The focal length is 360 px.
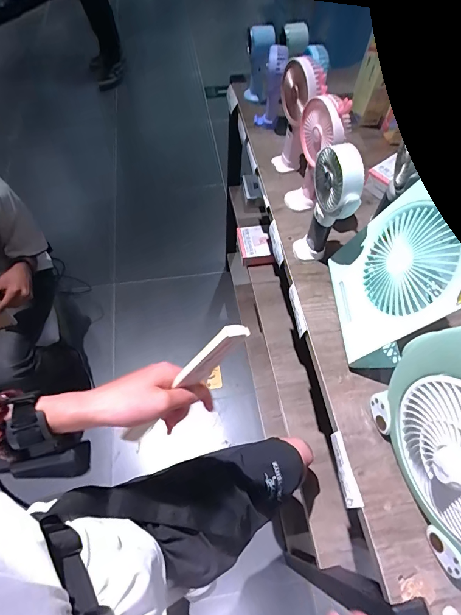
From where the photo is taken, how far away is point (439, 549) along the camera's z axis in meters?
0.428

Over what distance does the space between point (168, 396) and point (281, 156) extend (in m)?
0.654

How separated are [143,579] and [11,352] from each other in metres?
0.802

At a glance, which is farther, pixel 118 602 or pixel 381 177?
pixel 381 177

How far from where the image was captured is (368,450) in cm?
50.2

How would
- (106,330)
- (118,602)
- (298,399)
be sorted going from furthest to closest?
(106,330)
(298,399)
(118,602)

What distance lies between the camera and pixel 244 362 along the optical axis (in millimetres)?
1405

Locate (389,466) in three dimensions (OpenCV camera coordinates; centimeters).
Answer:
(21.9, 21.8, 49.3)

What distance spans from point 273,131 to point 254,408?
909 millimetres

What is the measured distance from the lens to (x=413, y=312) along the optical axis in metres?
0.471

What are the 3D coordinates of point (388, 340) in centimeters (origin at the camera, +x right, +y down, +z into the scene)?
(21.8, 4.5, 49.3)

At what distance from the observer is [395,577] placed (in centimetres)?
42.8

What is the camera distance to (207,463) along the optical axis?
538mm

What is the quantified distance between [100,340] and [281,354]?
0.959m

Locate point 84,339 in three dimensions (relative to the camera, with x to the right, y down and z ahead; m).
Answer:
(-0.629, 0.138, 1.549)

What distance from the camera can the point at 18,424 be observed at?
1.045 feet

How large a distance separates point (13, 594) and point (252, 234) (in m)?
0.991

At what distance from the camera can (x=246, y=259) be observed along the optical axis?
3.568ft

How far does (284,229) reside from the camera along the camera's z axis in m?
0.714

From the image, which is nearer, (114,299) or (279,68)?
(279,68)

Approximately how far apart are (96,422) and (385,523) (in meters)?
0.385

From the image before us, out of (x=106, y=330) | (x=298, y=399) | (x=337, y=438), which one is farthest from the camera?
(x=106, y=330)

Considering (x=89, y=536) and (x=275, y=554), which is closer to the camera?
(x=89, y=536)
